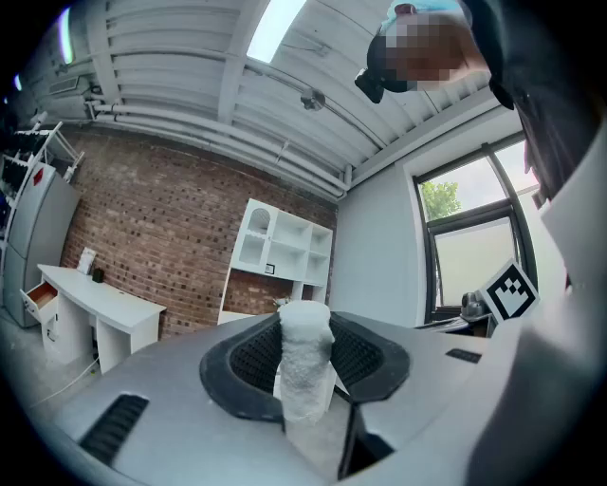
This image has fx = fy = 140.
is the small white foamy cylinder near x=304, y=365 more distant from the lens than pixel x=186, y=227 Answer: no
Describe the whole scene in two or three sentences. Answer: A wide, round-edged view shows a gripper with black textured pads holding a whitish, rough-surfaced object in a room with a brick wall. White furniture stands along the wall, with a grey cabinet-like unit at the left and a dark-framed window at the right. A person with a blurred face leans in at the top right, under a white ribbed ceiling with bright lights.
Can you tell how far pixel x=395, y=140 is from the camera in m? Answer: The distance from the camera to pixel x=395, y=140 is 1.33 m.
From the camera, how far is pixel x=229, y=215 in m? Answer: The distance between the lens and pixel x=229, y=215 is 1.42 m.
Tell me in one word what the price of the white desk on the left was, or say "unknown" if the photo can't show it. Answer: Unknown
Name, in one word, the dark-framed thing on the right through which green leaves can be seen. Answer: Window
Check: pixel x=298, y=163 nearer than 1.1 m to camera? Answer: no
